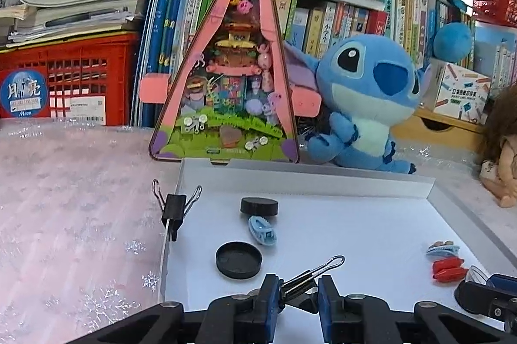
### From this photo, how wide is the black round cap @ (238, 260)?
about 0.034 m

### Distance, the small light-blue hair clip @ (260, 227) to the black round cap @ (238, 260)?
about 0.041 m

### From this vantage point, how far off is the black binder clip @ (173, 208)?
about 0.223 m

